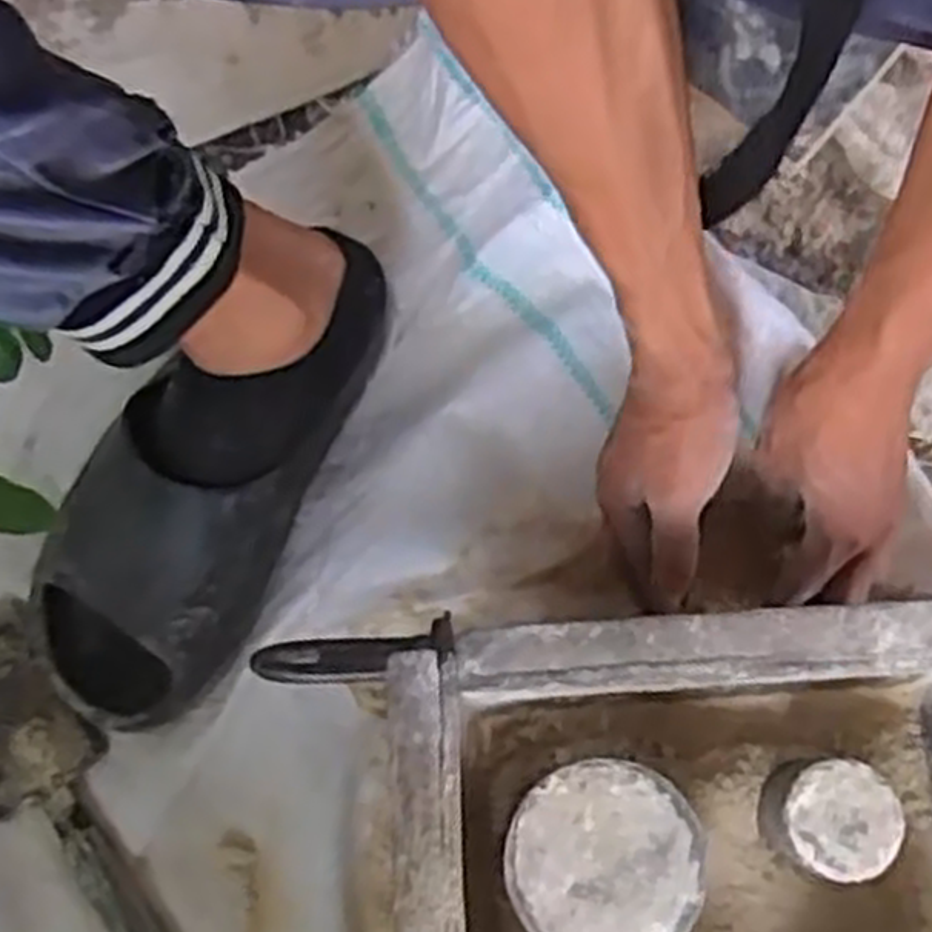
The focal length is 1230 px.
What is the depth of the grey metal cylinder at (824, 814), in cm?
48.4
